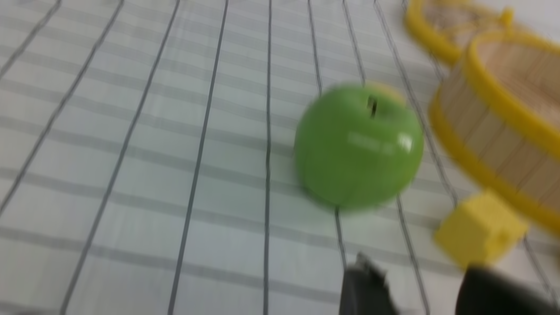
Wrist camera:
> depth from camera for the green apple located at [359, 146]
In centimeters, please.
The range from the camera to the green apple located at [359, 146] is 28.5 cm.
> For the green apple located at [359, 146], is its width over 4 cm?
Yes.
